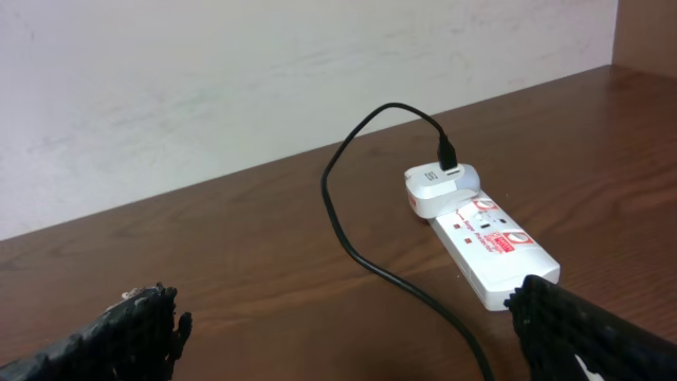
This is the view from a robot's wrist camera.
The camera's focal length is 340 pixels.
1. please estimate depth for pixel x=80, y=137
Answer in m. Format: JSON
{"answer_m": 0.561}
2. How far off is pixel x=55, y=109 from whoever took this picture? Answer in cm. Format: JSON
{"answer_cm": 53.6}
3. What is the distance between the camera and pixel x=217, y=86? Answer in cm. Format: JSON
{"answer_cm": 55.2}
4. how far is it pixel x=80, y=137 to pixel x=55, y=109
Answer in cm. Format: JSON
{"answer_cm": 5.2}
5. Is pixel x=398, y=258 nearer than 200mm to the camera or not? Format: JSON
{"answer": false}
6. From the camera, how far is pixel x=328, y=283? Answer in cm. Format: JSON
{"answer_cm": 33.7}
